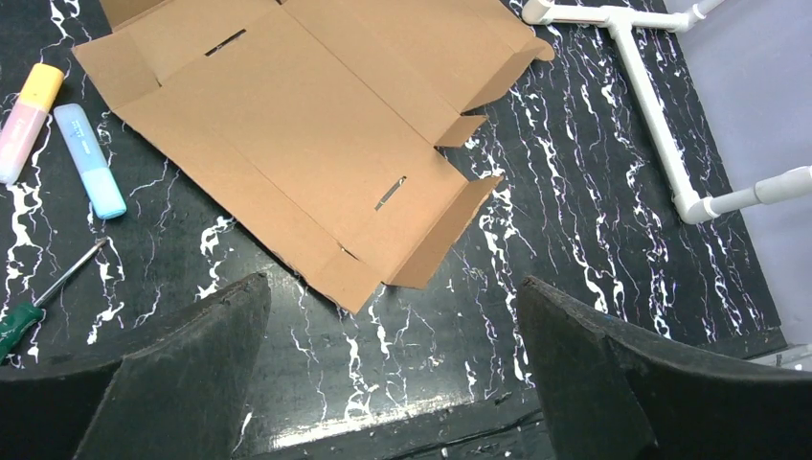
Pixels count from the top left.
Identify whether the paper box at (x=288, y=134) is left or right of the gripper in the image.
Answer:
Left.
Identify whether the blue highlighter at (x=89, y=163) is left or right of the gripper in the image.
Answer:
Left.
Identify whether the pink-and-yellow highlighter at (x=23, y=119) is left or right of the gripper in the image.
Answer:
Left.
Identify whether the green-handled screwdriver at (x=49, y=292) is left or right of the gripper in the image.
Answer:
Left.
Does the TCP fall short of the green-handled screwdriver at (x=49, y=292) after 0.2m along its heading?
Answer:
No.
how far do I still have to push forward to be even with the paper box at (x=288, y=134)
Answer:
11.9in.
